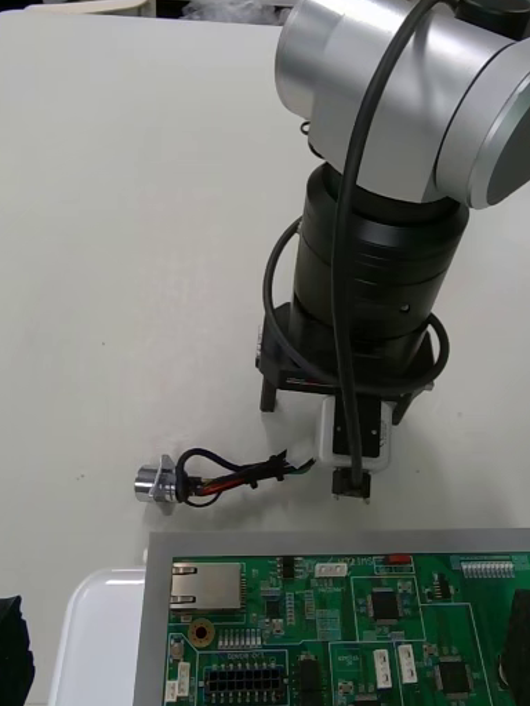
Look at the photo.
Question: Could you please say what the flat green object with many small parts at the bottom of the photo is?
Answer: It is an electronic circuit board.

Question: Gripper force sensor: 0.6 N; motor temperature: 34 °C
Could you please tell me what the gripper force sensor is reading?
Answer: 0.6 N

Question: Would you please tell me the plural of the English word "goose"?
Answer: Geese

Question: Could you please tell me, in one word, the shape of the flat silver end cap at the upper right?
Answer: Round

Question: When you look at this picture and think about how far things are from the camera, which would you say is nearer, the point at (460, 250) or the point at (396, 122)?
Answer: the point at (396, 122)

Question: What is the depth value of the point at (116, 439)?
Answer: about 41.7 cm

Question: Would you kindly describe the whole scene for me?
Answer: A silver and black robotic arm stands over a pale tabletop, with a black cable looped around its lower part. A metal connector with a short bundle of wires lies on the table to the left. At the bottom is a green circuit board in a grey frame, next to part of a white object.

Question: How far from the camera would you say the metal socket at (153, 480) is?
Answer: about 37.6 cm

